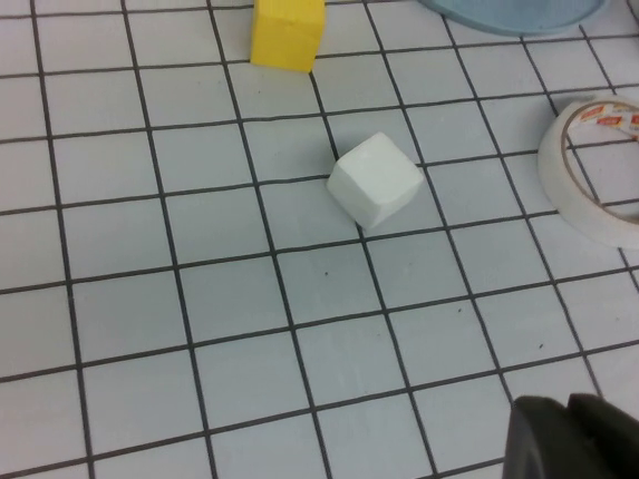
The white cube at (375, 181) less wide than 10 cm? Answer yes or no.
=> yes
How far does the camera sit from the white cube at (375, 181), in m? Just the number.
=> 0.359
